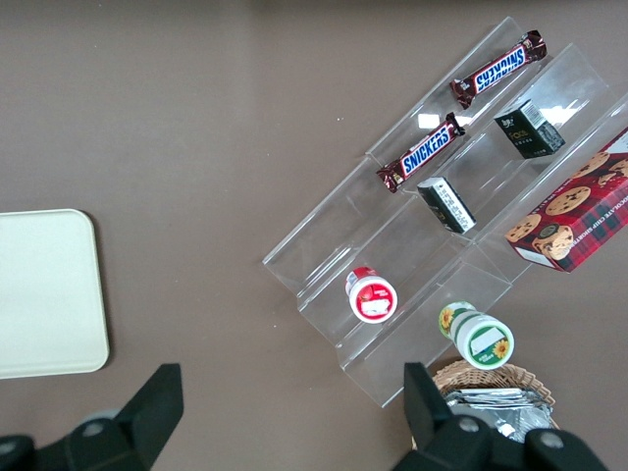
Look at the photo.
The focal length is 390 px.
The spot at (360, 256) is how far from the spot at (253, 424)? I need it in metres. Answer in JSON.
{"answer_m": 0.326}
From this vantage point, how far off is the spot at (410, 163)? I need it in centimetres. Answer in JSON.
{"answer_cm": 50.4}
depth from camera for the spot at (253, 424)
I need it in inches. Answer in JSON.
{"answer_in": 25.0}
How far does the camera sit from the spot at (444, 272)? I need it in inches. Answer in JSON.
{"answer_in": 19.6}
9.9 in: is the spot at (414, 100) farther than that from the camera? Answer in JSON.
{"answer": true}
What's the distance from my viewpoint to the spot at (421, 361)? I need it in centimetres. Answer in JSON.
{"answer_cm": 56.8}
